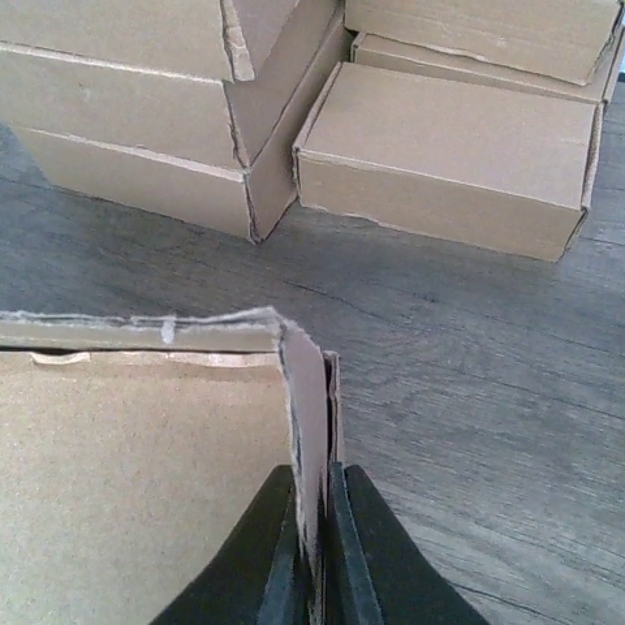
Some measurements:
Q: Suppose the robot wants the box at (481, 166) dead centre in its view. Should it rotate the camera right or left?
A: right
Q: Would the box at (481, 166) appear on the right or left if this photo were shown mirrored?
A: left
